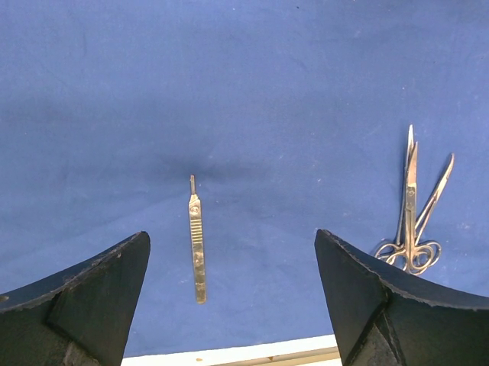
The sideways correction needed to align the end effector with the scissors at (413, 255) is 17.1 centimeters right.
The estimated depth of the scissors at (413, 255) from the camera is 29.2 centimeters.
